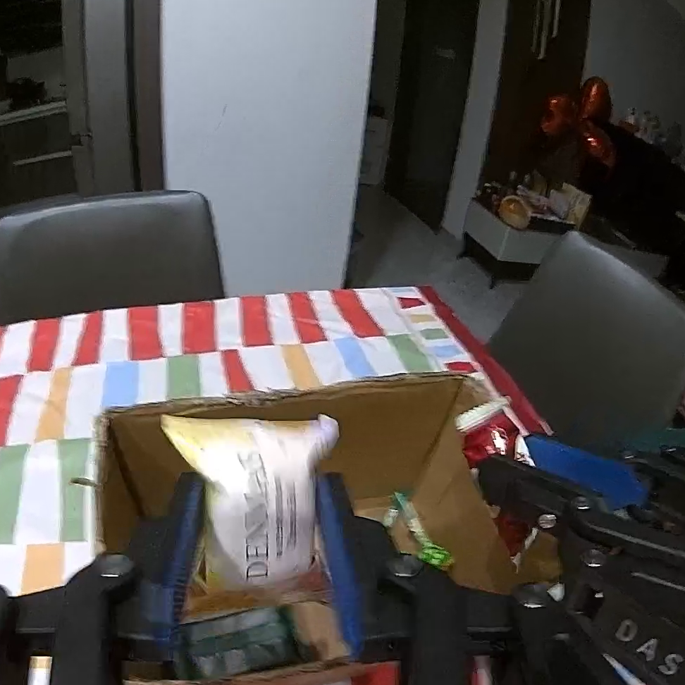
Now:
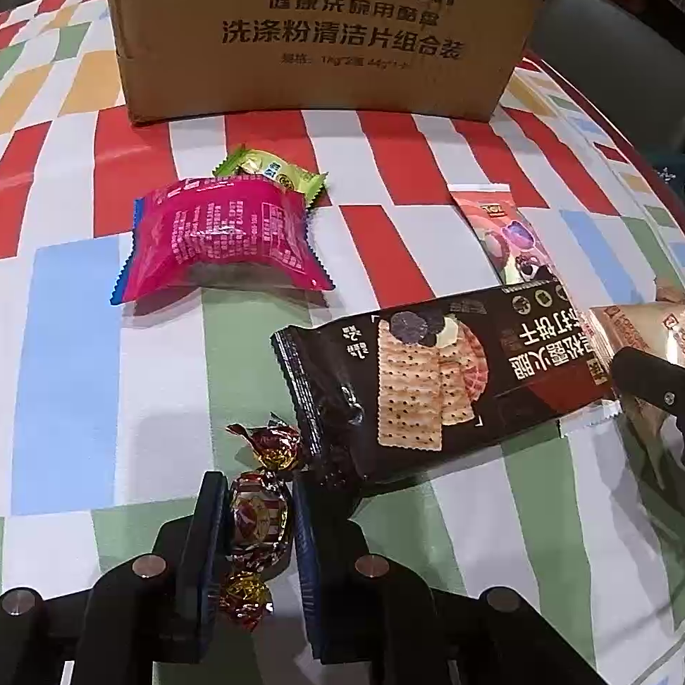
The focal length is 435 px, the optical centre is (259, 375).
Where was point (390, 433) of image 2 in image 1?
out of view
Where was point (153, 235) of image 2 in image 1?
out of view
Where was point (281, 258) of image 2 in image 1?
out of view
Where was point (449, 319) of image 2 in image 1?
out of view
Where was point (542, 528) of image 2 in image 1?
out of view
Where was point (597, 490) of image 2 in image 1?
out of view
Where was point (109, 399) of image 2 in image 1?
out of view
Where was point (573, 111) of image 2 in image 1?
hidden
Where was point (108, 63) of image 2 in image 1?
hidden
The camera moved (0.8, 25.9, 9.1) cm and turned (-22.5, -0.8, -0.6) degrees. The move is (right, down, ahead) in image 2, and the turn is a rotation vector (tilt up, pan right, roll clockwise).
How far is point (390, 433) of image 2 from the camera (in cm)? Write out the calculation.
Match in image 1: out of view, so can't triangulate
Depth by eye ~ 12.0 cm
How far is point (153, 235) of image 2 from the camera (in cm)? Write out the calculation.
Match in image 1: out of view, so can't triangulate
Depth by eye ~ 14.5 cm
